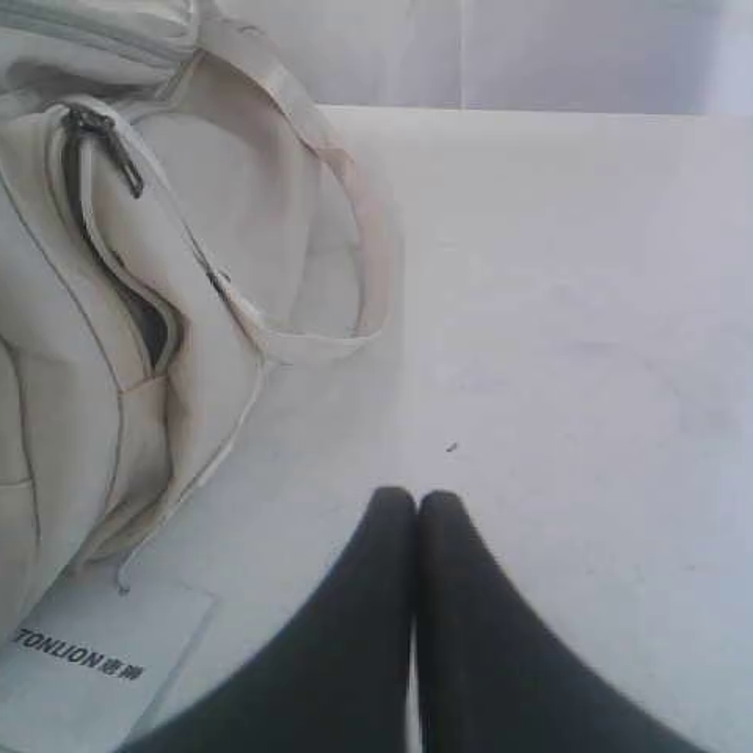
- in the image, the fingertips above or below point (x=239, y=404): below
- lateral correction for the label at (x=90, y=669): left by 11.1 cm
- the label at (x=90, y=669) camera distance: 26.9 cm
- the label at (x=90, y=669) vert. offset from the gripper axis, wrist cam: down by 12.7 cm
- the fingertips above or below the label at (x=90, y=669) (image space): above
